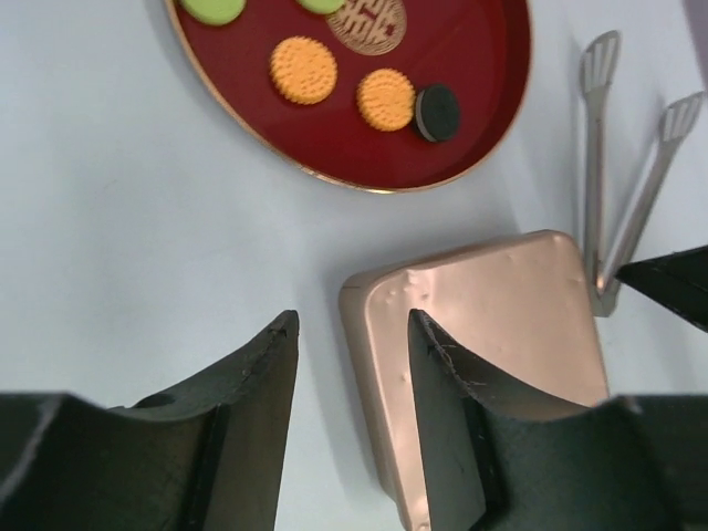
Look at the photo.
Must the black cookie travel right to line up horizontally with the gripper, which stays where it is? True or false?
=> False
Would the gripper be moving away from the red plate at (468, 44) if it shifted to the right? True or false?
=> False
